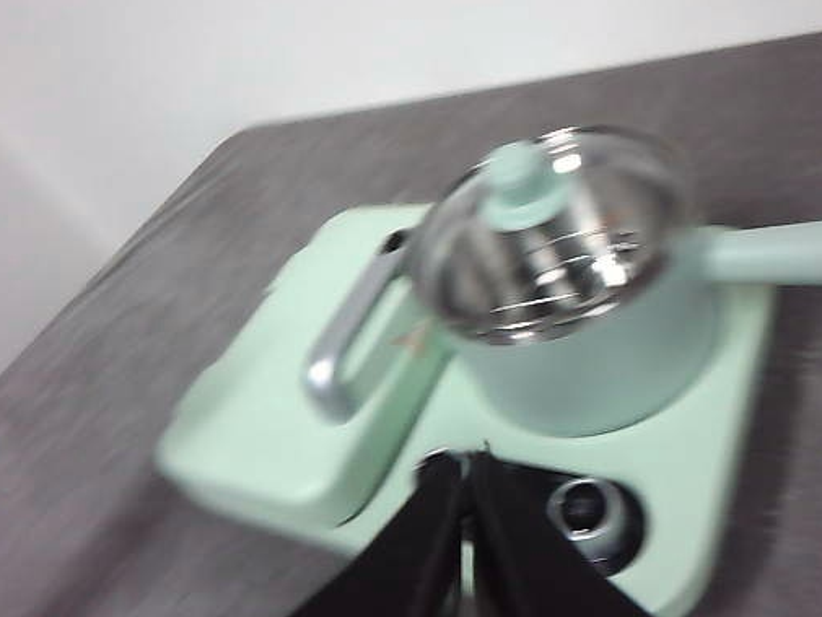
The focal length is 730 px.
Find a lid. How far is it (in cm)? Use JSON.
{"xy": [557, 228], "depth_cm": 36.8}
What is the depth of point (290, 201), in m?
0.86
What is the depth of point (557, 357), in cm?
34.7
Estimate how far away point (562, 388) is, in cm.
36.3
